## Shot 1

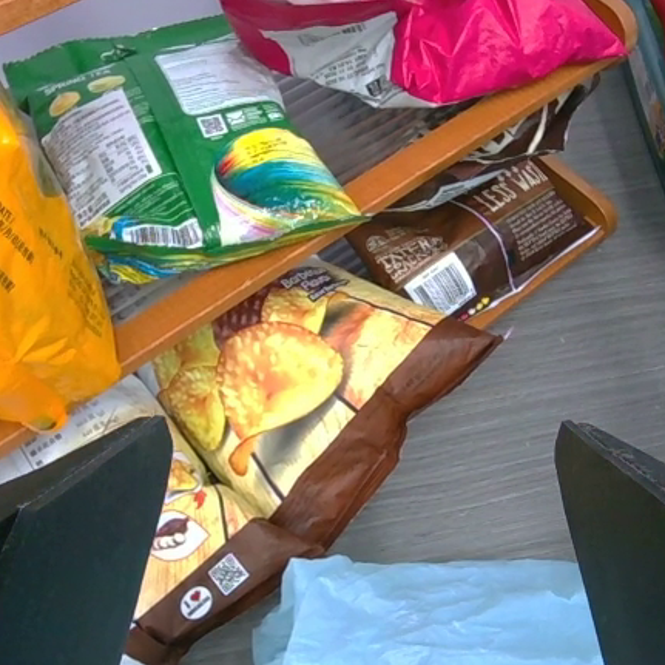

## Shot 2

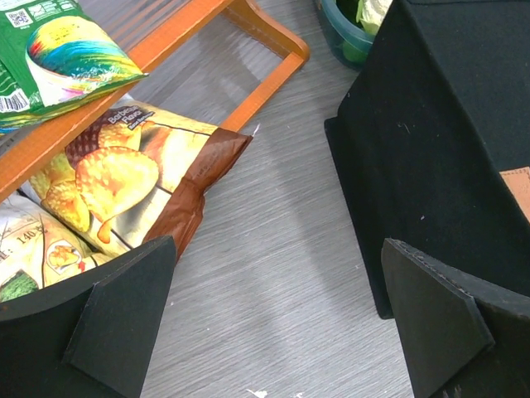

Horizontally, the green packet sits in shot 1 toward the left.
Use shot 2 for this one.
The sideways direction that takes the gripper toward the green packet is left.
